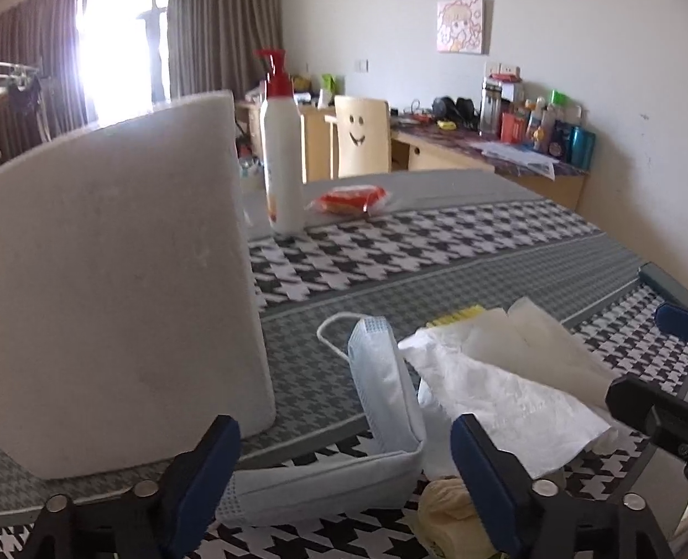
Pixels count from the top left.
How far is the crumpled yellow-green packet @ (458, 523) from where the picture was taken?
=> About 98 mm
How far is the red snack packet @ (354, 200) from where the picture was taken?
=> About 394 mm
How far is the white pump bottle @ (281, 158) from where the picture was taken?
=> About 315 mm
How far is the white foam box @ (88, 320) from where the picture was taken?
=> About 94 mm
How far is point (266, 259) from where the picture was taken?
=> About 318 mm
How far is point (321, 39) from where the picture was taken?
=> About 2314 mm
